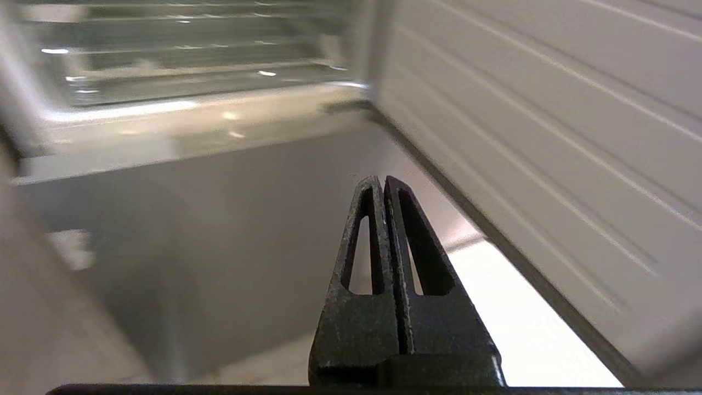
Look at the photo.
1. How far into the scene is the fridge drawer at pixel (x=186, y=71), counting from the camera (cm)? No need to be exact.
Around 56 centimeters.
2. between the point at (x=57, y=122) and the point at (x=203, y=74) which is further from camera
Farther: the point at (x=203, y=74)
3. Is it the point at (x=245, y=60) or the point at (x=96, y=96) that's closer to the camera?
The point at (x=96, y=96) is the nearer one.
